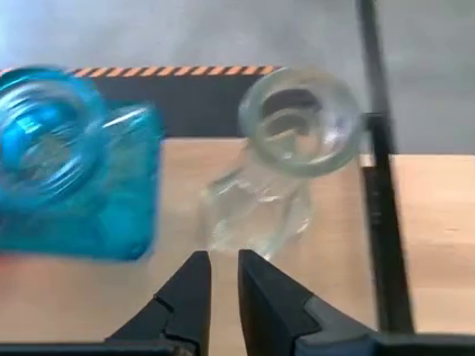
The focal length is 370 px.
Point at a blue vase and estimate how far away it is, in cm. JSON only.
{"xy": [55, 156], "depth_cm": 11.6}
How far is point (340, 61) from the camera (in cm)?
141.2
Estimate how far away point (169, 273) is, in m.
0.224
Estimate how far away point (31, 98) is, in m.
0.119
